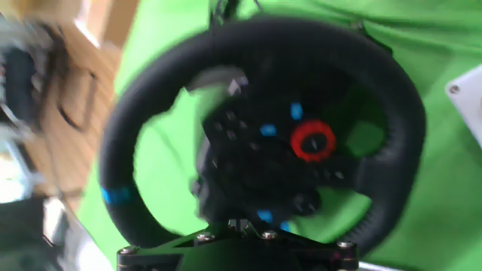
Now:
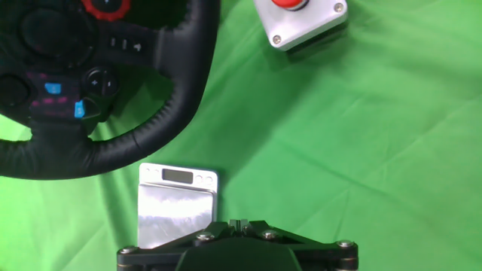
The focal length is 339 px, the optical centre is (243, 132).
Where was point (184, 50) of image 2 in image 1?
[386, 174]
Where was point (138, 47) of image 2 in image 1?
[338, 174]
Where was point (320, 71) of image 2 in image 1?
out of view
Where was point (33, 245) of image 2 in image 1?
out of view
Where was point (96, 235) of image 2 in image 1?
out of view
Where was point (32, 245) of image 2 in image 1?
out of view
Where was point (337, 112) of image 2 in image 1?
out of view
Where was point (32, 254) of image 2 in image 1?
out of view
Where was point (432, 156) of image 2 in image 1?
out of view
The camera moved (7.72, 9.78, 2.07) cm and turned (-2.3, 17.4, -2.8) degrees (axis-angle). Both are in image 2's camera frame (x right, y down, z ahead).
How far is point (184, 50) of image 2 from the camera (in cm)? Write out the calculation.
Same point in image 1: (386, 174)
Lens distortion: small
Without the rotation = (386, 174) rotated by (2.3, -17.4, 2.8) degrees = (273, 162)
Disparity in y = 162 − 50 = 112 px
Pixels from centre = 162 − 132 = 30 px
Depth = (focal length × move down − pixels from centre × move ahead) / disparity = (339 × 9.78 − 30 × 2.07) / 112 = (3315.42 − 62.1) / 112 = 3253.32 / 112 = 29.0 cm
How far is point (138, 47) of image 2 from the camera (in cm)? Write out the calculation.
Same point in image 1: (338, 174)
Lens distortion: small
Without the rotation = (338, 174) rotated by (2.3, -17.4, 2.8) degrees = (231, 161)
Disparity in y = 161 − 47 = 114 px
Pixels from centre = 161 − 132 = 29 px
Depth = (focal length × move down − pixels from centre × move ahead) / disparity = (339 × 9.78 − 29 × 2.07) / 114 = (3315.42 − 60.03) / 114 = 3255.39 / 114 = 28.6 cm
